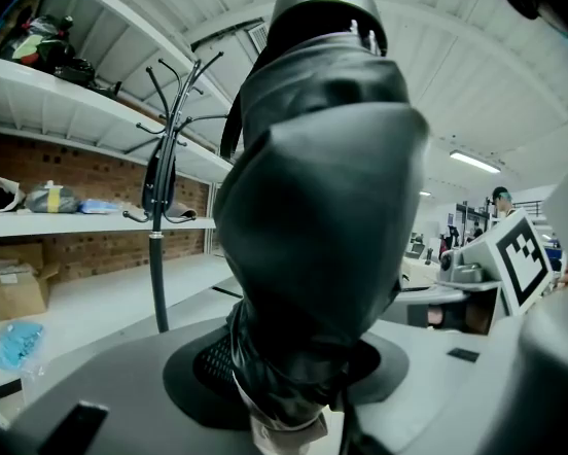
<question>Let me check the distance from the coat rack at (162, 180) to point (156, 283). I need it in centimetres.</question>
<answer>Somewhere around 39 cm.</answer>
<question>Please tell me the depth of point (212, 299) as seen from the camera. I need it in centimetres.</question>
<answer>Roughly 147 cm from the viewpoint.</answer>
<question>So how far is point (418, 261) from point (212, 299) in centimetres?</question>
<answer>It's about 268 cm.</answer>
